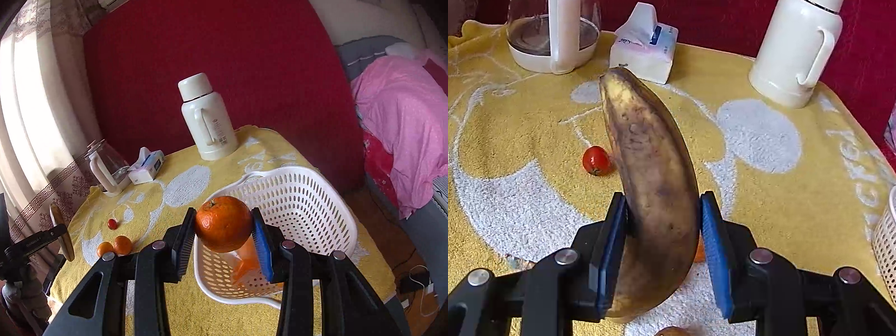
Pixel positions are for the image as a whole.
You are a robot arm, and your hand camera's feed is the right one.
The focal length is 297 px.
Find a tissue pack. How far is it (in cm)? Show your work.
Position in the image: (645, 44)
Edge pixels: (615, 32), (674, 50)
Apparent size = √((674 − 615)² + (50 − 32)²) = 62 px
Actual size ≈ 9.6 cm
Distance from the camera = focal length × actual size ÷ apparent size = 297 × 9.6 ÷ 62 = 46.0 cm
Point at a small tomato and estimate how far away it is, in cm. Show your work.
Position in the image: (595, 160)
Edge pixels: (589, 147), (603, 176)
Apparent size = √((603 − 589)² + (176 − 147)²) = 32 px
Actual size ≈ 3.1 cm
Distance from the camera = focal length × actual size ÷ apparent size = 297 × 3.1 ÷ 32 = 28.8 cm
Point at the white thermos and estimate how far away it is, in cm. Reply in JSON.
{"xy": [803, 37], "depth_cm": 41.7}
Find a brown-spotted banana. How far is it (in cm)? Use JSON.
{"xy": [651, 192], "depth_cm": 11.3}
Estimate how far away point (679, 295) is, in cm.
21.2
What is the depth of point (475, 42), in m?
0.395
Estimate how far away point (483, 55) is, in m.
0.412
